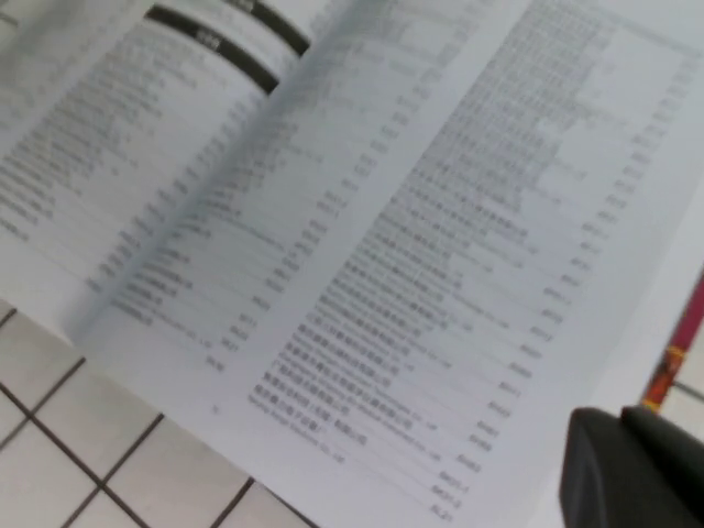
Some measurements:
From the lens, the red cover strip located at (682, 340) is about 24.8 cm away.
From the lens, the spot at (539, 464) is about 23.4 cm away.
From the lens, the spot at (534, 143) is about 28.9 cm away.
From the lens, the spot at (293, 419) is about 25.1 cm away.
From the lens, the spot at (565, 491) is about 11.8 cm away.
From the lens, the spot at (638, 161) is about 28.0 cm away.
